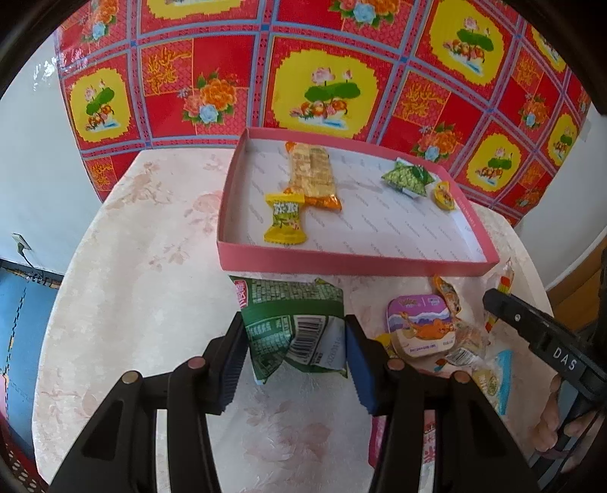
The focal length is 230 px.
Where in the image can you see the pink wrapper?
(429, 444)

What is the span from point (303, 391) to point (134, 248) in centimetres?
16.7

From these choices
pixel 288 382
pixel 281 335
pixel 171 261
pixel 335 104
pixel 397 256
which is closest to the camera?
pixel 281 335

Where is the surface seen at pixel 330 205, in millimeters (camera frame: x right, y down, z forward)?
(32, -47, 201)

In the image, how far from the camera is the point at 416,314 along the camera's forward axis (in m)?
0.150

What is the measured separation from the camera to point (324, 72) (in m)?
0.189

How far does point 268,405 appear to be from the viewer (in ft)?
0.387

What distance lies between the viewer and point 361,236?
205 mm

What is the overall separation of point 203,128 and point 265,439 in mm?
312

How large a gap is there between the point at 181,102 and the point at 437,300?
330 mm

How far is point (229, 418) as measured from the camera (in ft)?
0.357

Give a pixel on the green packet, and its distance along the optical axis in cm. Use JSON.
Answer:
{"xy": [294, 322], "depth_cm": 9.7}

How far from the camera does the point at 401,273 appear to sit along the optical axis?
0.180 metres

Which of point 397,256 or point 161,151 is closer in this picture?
point 397,256

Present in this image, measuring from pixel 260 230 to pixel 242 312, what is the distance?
97 mm

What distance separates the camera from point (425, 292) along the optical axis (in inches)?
7.15

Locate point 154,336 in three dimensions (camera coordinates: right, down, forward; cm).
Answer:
(-9.2, 5.2, 12.7)

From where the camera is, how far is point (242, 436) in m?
0.104

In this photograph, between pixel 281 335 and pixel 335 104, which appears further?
pixel 335 104
